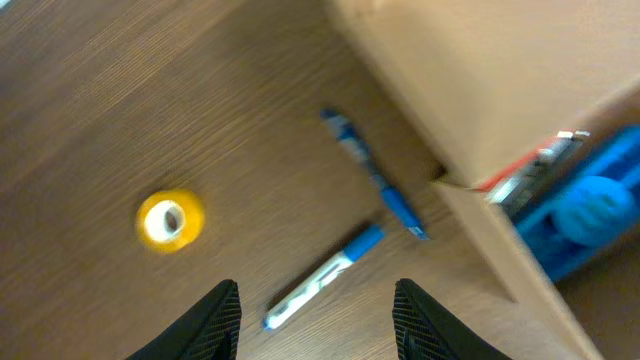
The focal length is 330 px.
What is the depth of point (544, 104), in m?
0.18
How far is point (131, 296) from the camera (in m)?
0.33
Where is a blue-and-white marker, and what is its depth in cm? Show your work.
Position in the image: (367, 239)
Opposite edges: (264, 326), (380, 228)
Apparent span = √((380 − 264)² + (326 − 228)²) = 152 px
Actual span ≈ 14.0 cm
Depth = focal length × actual span / apparent span = 330 × 14.0 / 152 = 30.4 cm
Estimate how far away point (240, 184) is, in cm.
30.6
